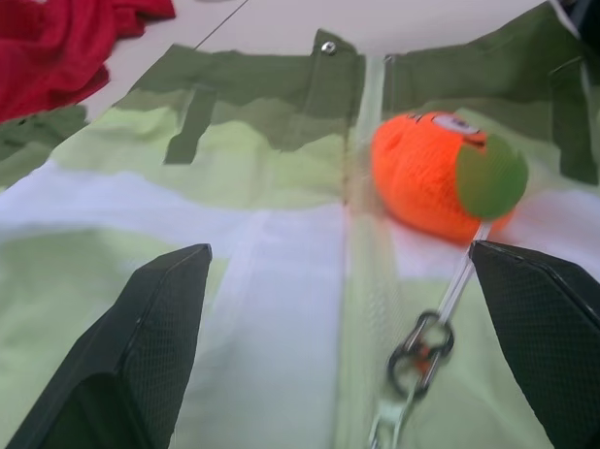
Question: Please give distance of the spot at pixel [581, 432] from the spot at pixel [343, 375].
(A) 15 centimetres
(B) 8 centimetres
Answer: (B) 8 centimetres

Question: Is the spot at pixel [320, 404] or is the spot at pixel [198, 52] the farther one from the camera?
(A) the spot at pixel [198, 52]
(B) the spot at pixel [320, 404]
Answer: (A) the spot at pixel [198, 52]

Question: The spot at pixel [343, 375]: less than 20 centimetres from camera?
(A) No
(B) Yes
Answer: (B) Yes

Question: distance from camera to the spot at pixel [581, 432]?
(A) 6 centimetres
(B) 26 centimetres
(C) 54 centimetres
(D) 13 centimetres
Answer: (A) 6 centimetres

Question: Estimate the camera's range to the spot at pixel [483, 55].
(A) 30 centimetres
(B) 56 centimetres
(C) 16 centimetres
(D) 107 centimetres
Answer: (A) 30 centimetres

Question: Guess how far the spot at pixel [421, 429] is from the lens.
(A) 4 centimetres
(B) 3 centimetres
(C) 7 centimetres
(D) 12 centimetres
Answer: (D) 12 centimetres

Question: Need depth of the spot at pixel [402, 282] from the camera.
(A) 35 centimetres
(B) 16 centimetres
Answer: (B) 16 centimetres

